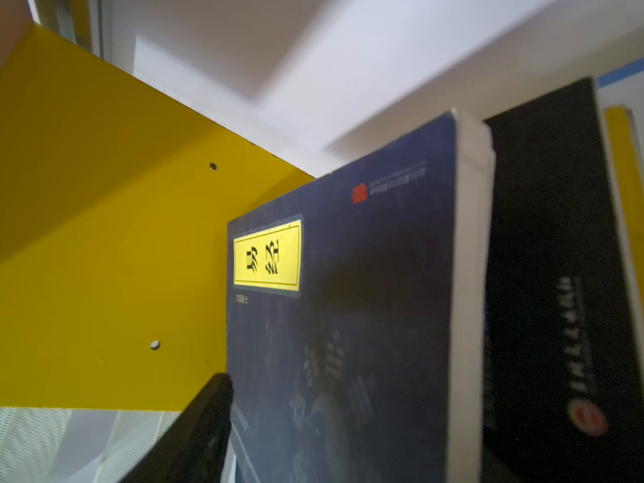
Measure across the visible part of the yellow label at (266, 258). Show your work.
Actual size ≈ 2.7 cm
Opposite edges: (266, 287), (267, 229)
Size in pixels = √((267 - 266)² + (287 - 229)²) = 58 px
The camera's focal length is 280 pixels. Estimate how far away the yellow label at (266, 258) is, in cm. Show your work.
Distance = focal length · actual size / size in pixels = 280 · 2.7 / 58 = 13.0 cm
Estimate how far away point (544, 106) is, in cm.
8.5
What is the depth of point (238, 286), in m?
0.19
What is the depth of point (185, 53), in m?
0.23
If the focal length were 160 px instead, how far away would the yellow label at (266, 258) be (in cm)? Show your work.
Distance = focal length · actual size / size in pixels = 160 · 2.7 / 58 = 7.4 cm
